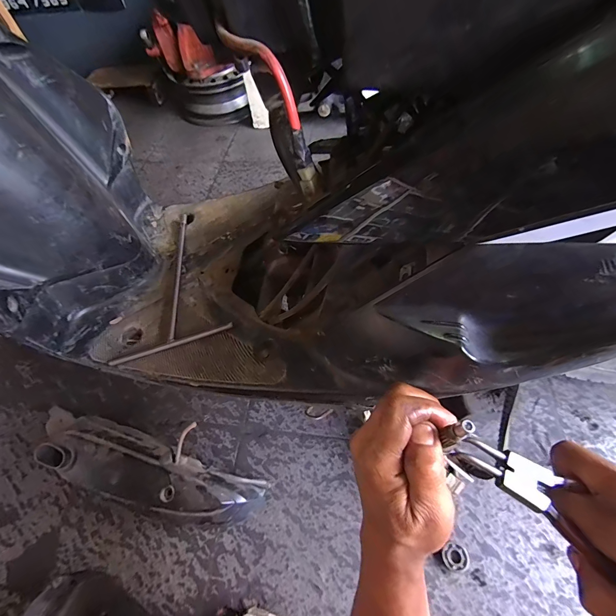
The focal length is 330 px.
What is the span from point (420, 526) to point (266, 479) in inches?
17.97

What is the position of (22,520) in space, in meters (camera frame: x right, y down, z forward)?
(-0.525, 0.391, 0.612)

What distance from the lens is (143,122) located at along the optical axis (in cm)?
133.7

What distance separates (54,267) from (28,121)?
18.8 cm

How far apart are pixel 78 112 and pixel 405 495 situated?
676 mm

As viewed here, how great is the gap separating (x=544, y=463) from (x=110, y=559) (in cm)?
76.6

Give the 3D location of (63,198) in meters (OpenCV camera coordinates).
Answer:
(-0.328, -0.148, 0.447)

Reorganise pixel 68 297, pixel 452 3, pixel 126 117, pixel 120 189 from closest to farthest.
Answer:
pixel 452 3
pixel 68 297
pixel 120 189
pixel 126 117

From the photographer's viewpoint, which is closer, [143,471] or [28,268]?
[28,268]

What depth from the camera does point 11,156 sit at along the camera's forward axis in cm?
39.7

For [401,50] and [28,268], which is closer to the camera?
[401,50]

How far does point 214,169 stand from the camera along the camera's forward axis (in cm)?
115.0

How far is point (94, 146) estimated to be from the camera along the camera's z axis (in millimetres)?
554

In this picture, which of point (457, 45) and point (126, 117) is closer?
point (457, 45)

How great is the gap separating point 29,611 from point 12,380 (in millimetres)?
490

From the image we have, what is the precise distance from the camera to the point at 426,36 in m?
0.182

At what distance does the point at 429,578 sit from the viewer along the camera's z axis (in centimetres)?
51.6

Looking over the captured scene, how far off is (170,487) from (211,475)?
64 mm

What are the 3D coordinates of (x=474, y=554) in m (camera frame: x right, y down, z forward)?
(0.262, 0.389, 0.525)

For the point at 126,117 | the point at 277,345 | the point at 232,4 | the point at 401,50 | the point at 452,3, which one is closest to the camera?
the point at 452,3

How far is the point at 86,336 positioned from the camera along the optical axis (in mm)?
518

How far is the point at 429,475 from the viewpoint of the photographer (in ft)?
0.673

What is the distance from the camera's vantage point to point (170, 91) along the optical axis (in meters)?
1.403
